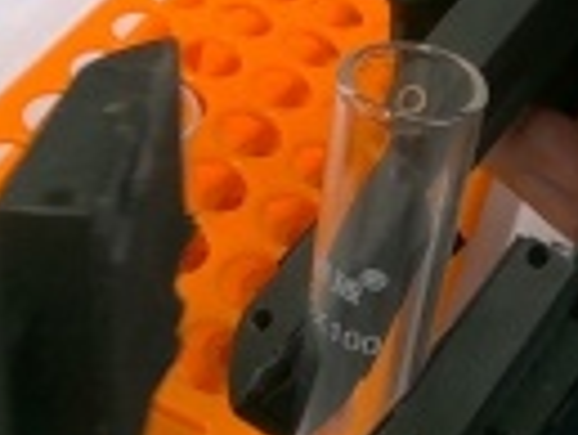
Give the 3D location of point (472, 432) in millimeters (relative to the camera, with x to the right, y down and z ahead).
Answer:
(21, 24, 114)

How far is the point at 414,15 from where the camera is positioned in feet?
0.462

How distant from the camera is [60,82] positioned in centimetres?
25.7

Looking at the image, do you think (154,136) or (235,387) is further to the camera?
(235,387)

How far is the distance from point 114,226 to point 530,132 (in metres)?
0.094

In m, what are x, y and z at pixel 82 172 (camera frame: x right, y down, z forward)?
(-0.017, -0.004, 0.079)

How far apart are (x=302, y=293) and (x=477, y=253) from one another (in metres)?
0.176

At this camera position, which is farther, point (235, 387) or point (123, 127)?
point (235, 387)

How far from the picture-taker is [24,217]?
0.074 meters

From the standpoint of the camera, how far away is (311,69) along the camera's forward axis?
28.1cm

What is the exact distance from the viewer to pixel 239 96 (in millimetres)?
267

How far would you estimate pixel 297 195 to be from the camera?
9.61 inches

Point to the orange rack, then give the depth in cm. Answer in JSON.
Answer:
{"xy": [248, 15], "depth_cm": 30.0}

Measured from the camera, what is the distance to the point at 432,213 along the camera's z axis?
9.8 cm

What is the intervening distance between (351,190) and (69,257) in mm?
34

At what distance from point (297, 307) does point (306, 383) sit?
0.035 feet

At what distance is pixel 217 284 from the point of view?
0.222 metres
